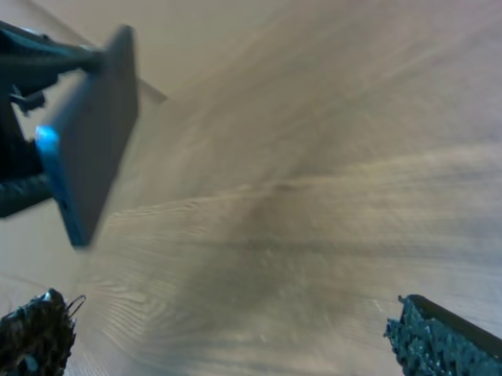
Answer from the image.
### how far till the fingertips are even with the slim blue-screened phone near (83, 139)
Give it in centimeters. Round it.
Approximately 8 cm.

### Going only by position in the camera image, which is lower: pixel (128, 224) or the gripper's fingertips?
The gripper's fingertips are lower in the camera image.

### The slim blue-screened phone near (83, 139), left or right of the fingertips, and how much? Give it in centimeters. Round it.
Roughly 8 cm to the left for the slim blue-screened phone near (83, 139).

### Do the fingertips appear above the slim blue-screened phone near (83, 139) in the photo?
No.

